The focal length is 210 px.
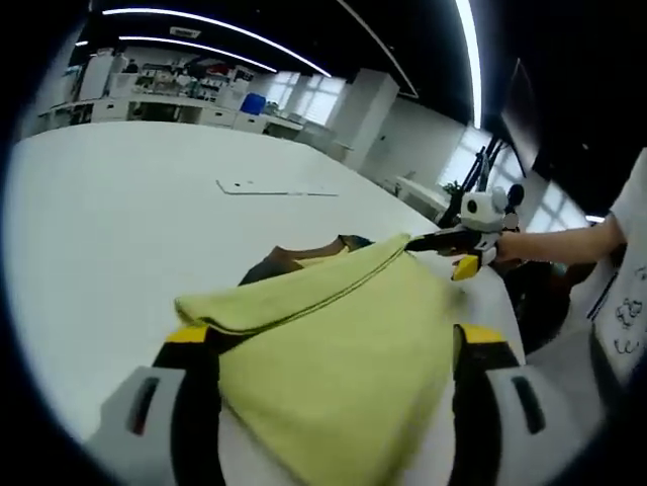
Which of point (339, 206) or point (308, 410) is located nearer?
point (308, 410)

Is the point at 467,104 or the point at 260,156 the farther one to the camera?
the point at 467,104

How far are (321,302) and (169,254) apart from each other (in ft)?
0.50

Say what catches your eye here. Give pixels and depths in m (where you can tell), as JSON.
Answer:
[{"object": "yellow-green garment", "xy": [334, 334], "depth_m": 0.164}, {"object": "bench", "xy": [112, 223]}]

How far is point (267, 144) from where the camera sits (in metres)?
0.73

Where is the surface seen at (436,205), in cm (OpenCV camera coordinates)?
(104.4, -33.1, 197.3)

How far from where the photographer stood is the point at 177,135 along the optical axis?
440mm

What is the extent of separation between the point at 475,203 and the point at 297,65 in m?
7.25

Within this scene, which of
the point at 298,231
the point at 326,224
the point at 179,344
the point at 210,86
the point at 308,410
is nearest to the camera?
the point at 179,344

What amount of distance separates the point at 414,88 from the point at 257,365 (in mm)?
5475

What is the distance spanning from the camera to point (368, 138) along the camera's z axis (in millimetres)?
4345

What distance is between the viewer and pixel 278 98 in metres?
5.79

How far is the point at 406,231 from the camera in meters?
0.54

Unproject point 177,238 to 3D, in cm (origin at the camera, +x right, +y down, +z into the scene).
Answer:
(-15.9, 0.1, 17.6)

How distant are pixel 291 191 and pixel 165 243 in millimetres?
277

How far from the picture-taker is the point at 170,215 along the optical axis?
7.73 inches

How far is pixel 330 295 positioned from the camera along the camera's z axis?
0.644 feet

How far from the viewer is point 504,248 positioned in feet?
0.95
